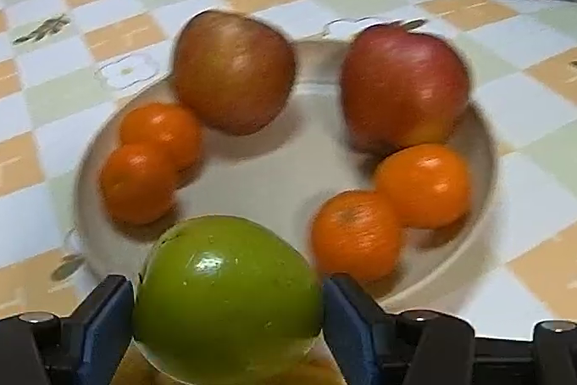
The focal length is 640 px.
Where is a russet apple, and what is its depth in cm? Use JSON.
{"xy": [404, 83], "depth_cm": 26.3}
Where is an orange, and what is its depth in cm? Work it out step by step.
Pixel: (428, 186)
Edge pixels: (411, 146), (438, 227)
Size in pixels = sqrt((438 - 411)^2 + (227 - 146)^2) = 85 px
Actual size ≈ 3.5 cm
Distance = focal length * actual size / size in pixels = 640 * 3.5 / 85 = 26.4 cm
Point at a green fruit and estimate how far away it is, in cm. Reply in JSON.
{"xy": [230, 301], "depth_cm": 12.7}
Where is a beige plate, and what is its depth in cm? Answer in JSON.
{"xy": [277, 175], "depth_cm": 30.6}
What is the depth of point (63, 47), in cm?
46.8
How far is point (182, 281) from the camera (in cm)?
12.9
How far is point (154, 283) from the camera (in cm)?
13.3
